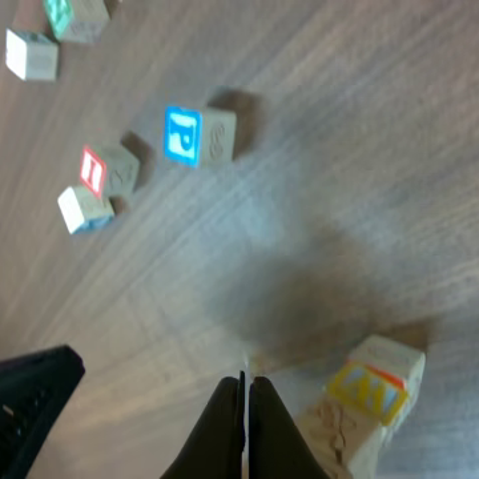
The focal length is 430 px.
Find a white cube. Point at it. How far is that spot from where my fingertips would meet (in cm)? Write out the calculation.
Where the fingertips would meet: at (244, 397), depth ~ 9.5 cm
White cube: at (29, 51), depth ~ 35.1 cm
Forward = object depth - fingertip depth = 35.1 - 9.5 = 25.6 cm
Right of the fingertips ~ -17.7 cm
Down from the fingertips ~ -18.8 cm
Straight-line distance = sqrt(forward**2 + right**2 + down**2) = sqrt(25.6**2 + (-17.7)**2 + (-18.8)**2) = 36.4 cm
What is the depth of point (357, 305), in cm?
23.3
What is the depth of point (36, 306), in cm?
52.1
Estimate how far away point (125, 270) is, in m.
0.373
